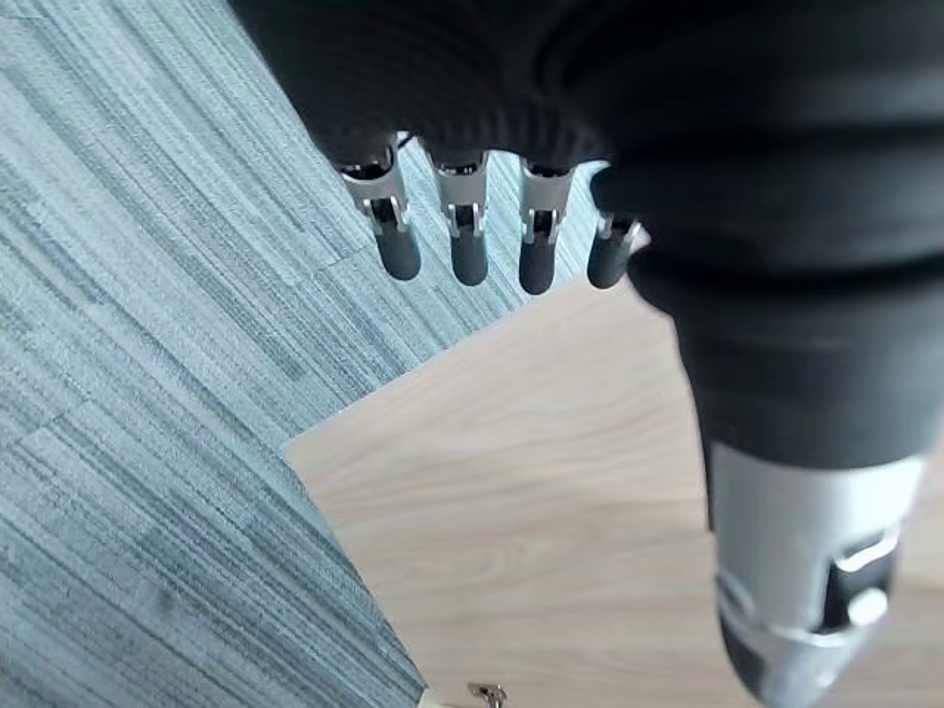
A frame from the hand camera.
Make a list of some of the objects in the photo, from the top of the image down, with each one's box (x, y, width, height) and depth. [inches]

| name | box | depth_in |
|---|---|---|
| small metal part | [338, 146, 82, 134] | 4.7 |
| small metal part | [431, 153, 57, 133] | 5.6 |

